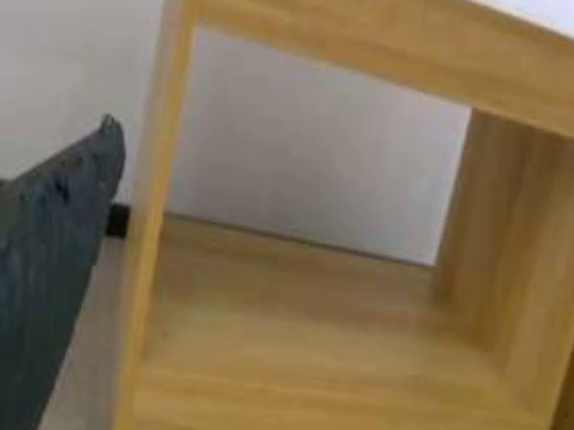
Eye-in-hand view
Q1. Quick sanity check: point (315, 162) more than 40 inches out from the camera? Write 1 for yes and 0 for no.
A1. 1

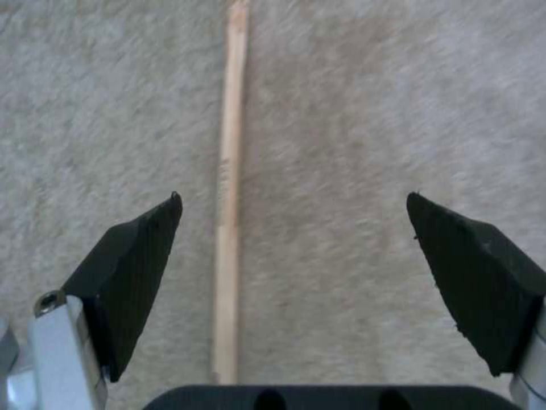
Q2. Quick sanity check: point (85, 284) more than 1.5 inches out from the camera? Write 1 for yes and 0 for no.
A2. 1

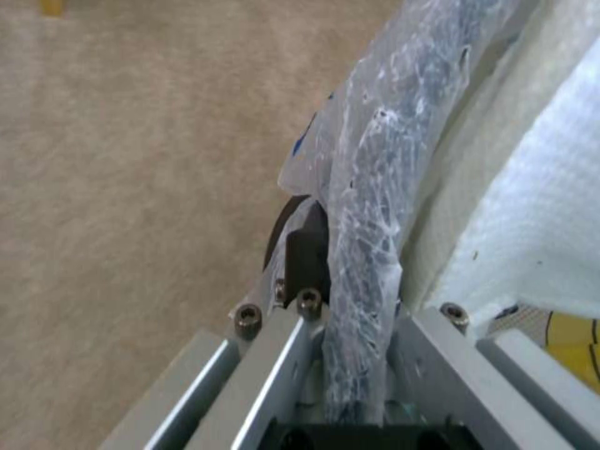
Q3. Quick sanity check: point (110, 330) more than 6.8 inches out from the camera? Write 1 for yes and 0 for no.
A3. 1

